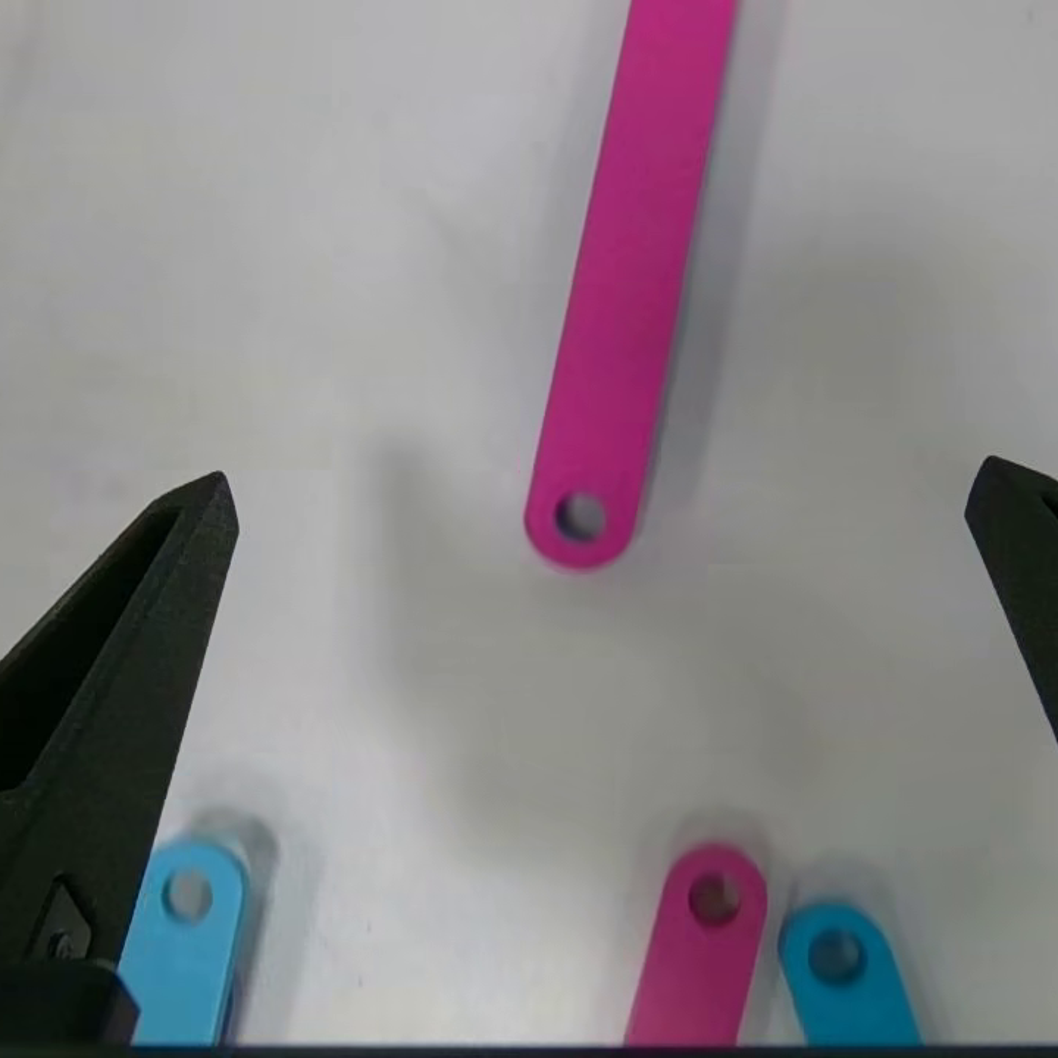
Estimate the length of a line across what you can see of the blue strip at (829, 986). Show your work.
Actual size ≈ 1.8 cm
Opposite edges: (793, 999), (896, 964)
Size in pixels = √((896 − 793)² + (999 − 964)²) = 109 px
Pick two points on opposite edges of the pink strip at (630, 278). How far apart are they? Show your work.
Actual size ≈ 1.9 cm
Opposite edges: (576, 268), (680, 289)
Size in pixels = √((680 − 576)² + (289 − 268)²) = 106 px
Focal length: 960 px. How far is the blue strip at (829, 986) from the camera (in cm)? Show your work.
Depth = focal length × actual size / size in pixels = 960 × 1.8 / 109 = 15.9 cm
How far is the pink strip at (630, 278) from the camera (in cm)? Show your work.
Depth = focal length × actual size / size in pixels = 960 × 1.9 / 106 = 17.2 cm
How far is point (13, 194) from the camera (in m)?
0.206
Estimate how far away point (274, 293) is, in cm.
19.5
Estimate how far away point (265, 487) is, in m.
0.189
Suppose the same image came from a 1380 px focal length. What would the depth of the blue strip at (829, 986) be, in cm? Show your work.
Depth = focal length × actual size / size in pixels = 1380 × 1.8 / 109 = 22.8 cm
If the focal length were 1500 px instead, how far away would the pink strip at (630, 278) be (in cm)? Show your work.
Depth = focal length × actual size / size in pixels = 1500 × 1.9 / 106 = 26.9 cm
